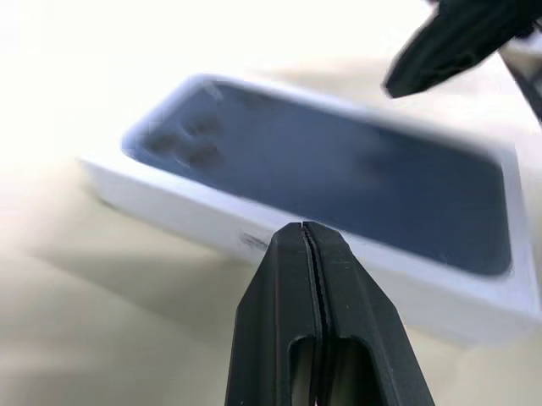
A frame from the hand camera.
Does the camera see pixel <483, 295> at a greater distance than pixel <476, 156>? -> nope
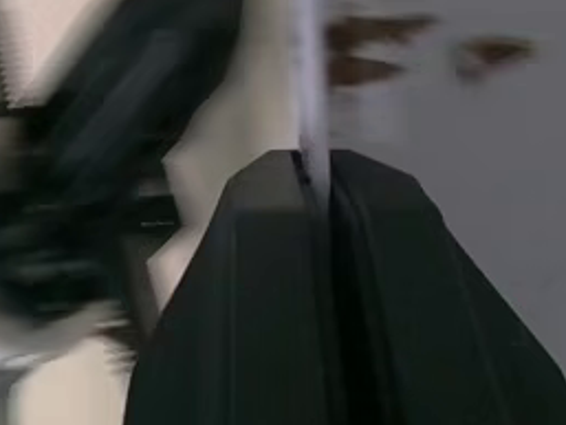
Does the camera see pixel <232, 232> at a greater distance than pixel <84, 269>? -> nope
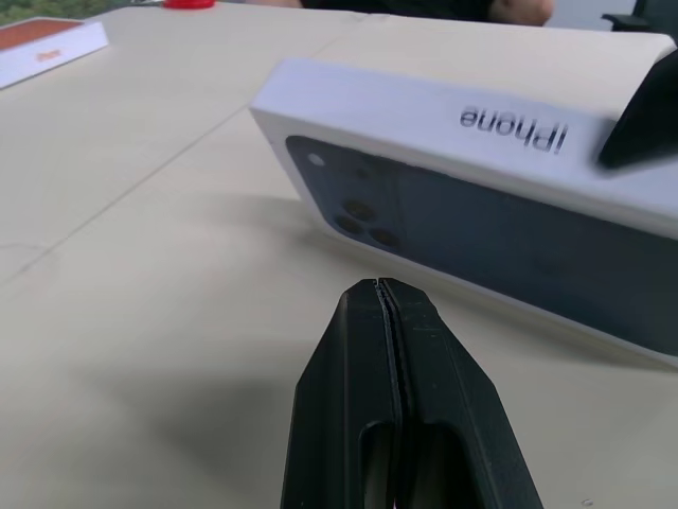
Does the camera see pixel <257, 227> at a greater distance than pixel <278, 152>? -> yep
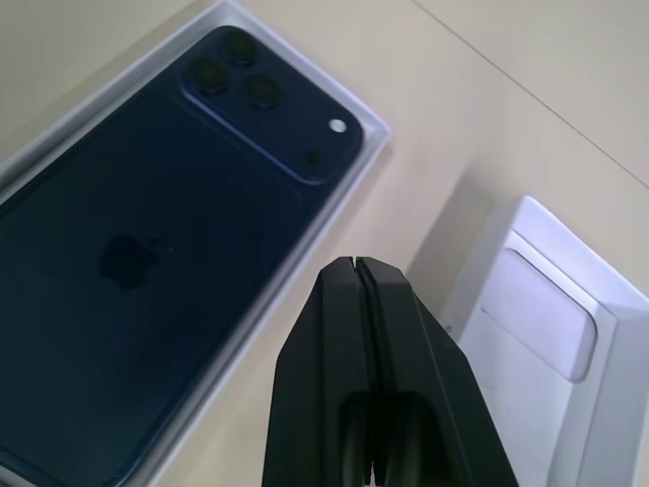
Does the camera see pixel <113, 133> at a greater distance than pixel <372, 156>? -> nope
